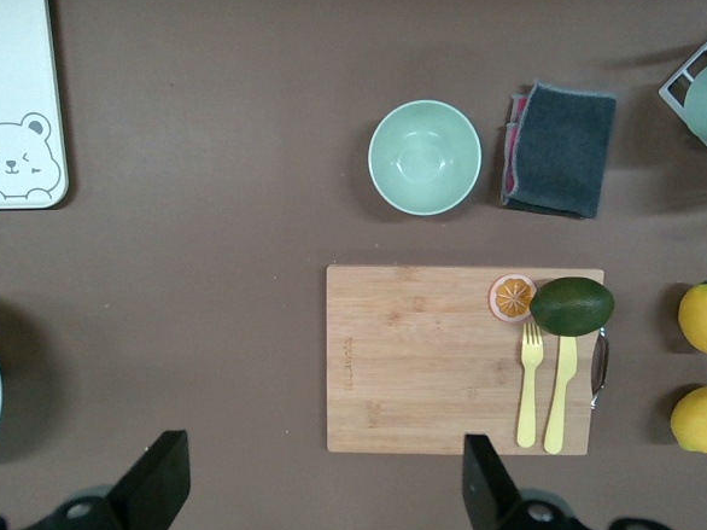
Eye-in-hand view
1. What is the depth value of the point at (597, 363)? Give it in millimetres.
564 millimetres
2. Please report the distance between the lens and the point at (504, 126). Give it in millimetres.
542 millimetres
3. Judging from the image, how far is the point at (597, 363) from the point at (304, 18)? Give it in millimetres.
539 millimetres
4. Tell me the distance from the camera to the point at (168, 80). Give it in millimetres.
552 millimetres
5. Estimate depth: the point at (412, 149). Give it in millimetres.
537 millimetres
6. How much more depth does the point at (83, 425) have than the point at (640, 528)? Give it in millimetres.
518 millimetres
7. Could you estimate how far the point at (304, 18) is from the camera? Give it in millimetres.
536 millimetres
